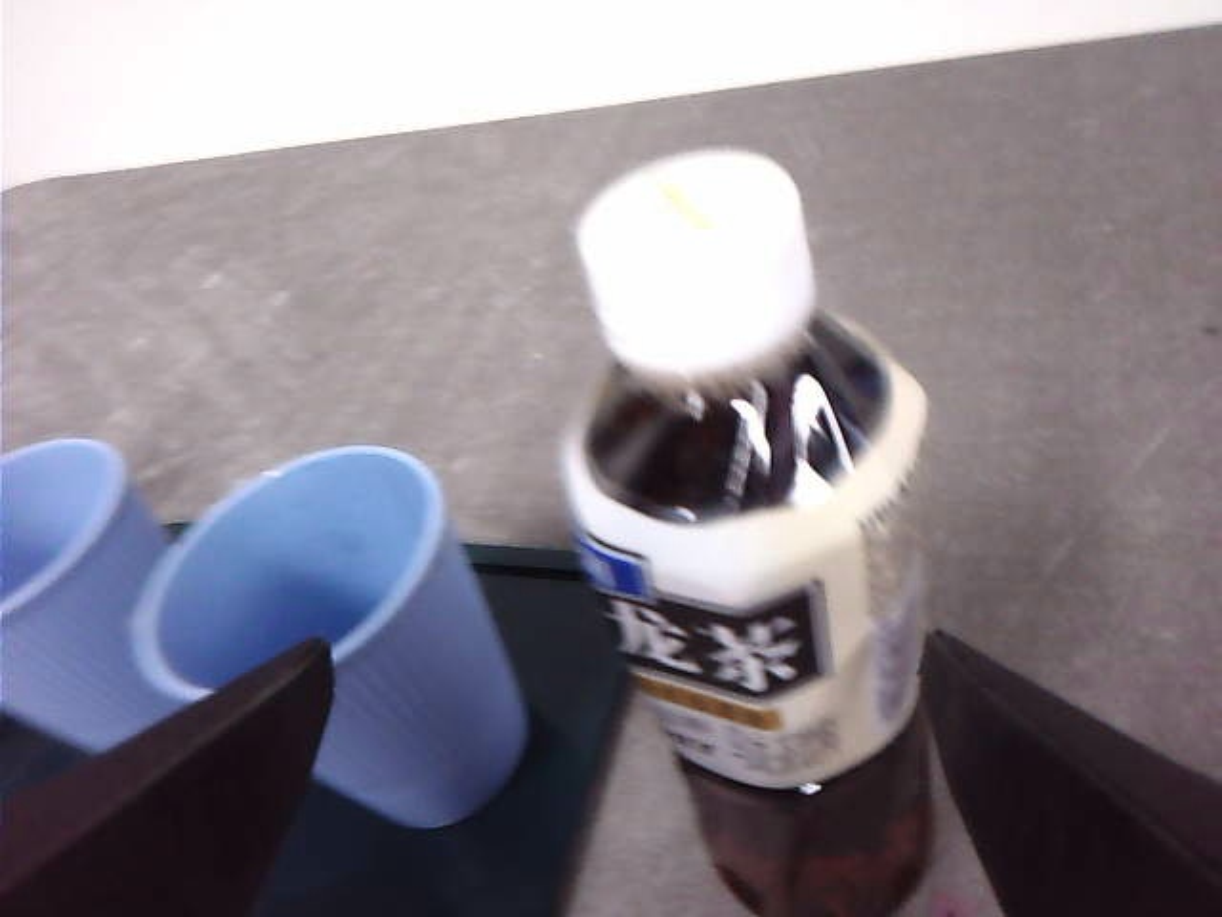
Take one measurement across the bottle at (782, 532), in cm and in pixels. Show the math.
Physical size ≈ 5.4 cm
Edges: (574, 536), (912, 531)
Size in the image = √((912 - 574)² + (536 - 531)²) = 338 px
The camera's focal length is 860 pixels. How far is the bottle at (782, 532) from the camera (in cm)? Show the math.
Distance from the camera = focal length · physical size / size in the image = 860 · 5.4 / 338 = 13.7 cm
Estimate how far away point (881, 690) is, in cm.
15.8
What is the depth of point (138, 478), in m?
0.452
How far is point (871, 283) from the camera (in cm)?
42.1
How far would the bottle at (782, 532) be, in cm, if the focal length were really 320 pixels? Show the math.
Distance from the camera = focal length · physical size / size in the image = 320 · 5.4 / 338 = 5.1 cm
